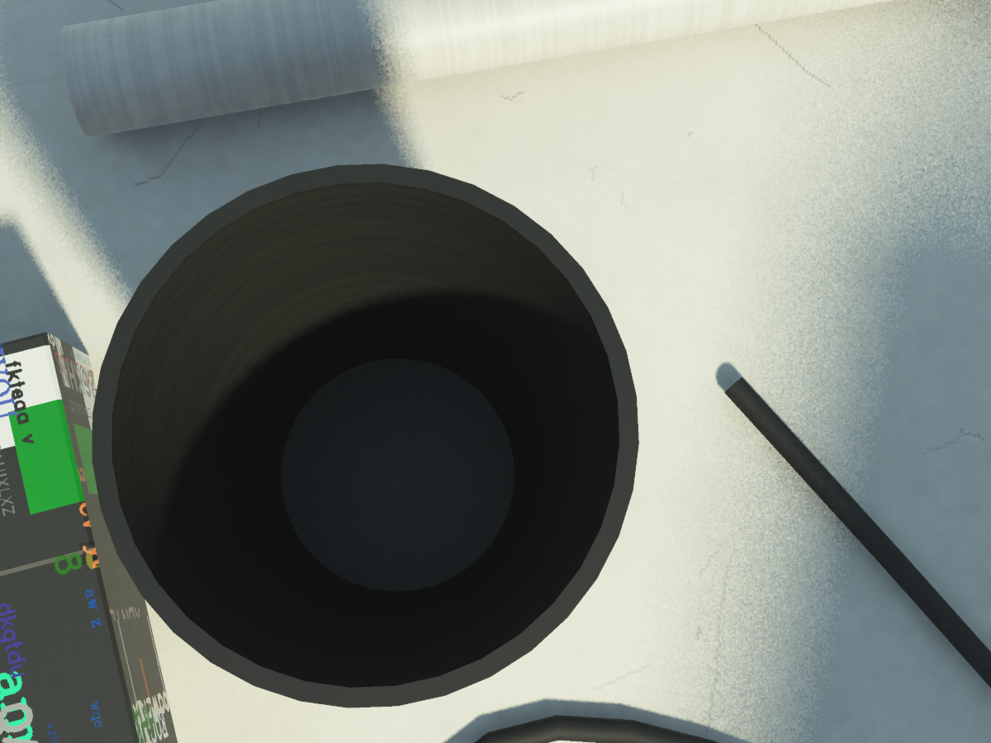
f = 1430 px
Say whether pixel (112, 486) sits closer to the lens than the cup seen at (365, 436) does. Write 1 for yes and 0 for no.
1
Which one's further back, pixel (157, 338) or pixel (581, 259)?
pixel (581, 259)
Who is nearer to the camera, pixel (357, 158) or pixel (64, 716)?
pixel (64, 716)
Range to pixel (447, 505)? No need to be exact.
13 inches
